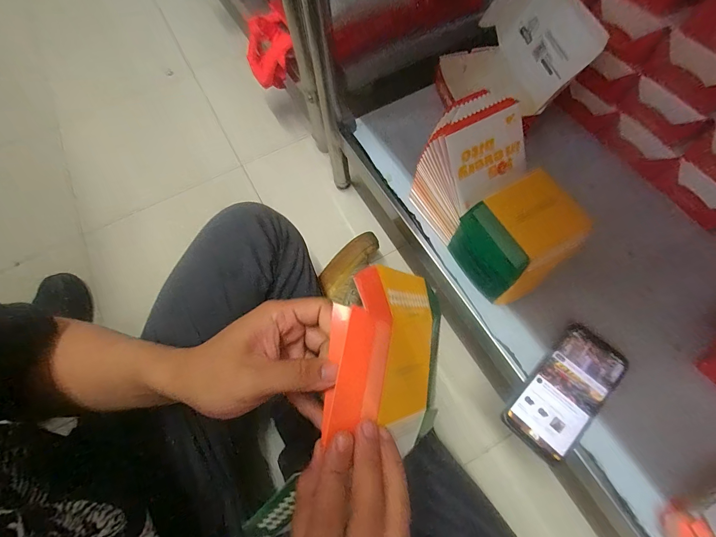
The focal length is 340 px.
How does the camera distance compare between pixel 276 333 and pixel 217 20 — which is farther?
pixel 217 20

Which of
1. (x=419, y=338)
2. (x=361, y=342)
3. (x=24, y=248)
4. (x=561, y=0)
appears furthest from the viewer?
(x=24, y=248)

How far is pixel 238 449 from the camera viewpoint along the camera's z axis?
470mm

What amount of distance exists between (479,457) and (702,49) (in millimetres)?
658

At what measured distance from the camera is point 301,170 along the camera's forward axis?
0.909 m

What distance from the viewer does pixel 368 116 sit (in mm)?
661

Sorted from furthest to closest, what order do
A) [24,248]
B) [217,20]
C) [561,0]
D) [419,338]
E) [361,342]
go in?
1. [217,20]
2. [24,248]
3. [561,0]
4. [419,338]
5. [361,342]

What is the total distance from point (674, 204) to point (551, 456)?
47.5 cm

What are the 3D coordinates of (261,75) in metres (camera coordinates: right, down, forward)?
(-0.215, -0.430, 0.751)

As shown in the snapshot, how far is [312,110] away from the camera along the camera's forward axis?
0.738m

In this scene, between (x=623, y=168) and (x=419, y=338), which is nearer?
(x=419, y=338)

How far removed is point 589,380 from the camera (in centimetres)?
42.7

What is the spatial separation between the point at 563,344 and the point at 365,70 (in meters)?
0.663

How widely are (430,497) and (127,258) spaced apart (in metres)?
0.871

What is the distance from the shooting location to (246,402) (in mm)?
240

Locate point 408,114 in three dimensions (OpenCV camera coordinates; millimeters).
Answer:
(99, -302, 662)

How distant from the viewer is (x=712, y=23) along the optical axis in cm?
41.8

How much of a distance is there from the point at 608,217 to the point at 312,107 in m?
0.625

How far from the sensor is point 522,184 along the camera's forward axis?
0.393 metres

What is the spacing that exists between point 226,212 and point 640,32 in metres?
0.644

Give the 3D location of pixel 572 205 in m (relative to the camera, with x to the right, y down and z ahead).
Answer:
(0.245, -0.072, 0.384)

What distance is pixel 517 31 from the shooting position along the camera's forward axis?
59.3 centimetres
